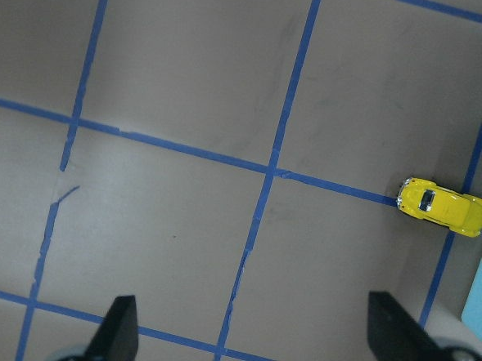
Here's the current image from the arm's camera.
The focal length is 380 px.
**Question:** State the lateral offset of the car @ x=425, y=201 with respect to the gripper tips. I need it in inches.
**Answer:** For the car @ x=425, y=201: 8.8 inches to the right.

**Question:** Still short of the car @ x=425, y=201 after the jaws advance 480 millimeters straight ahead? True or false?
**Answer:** false

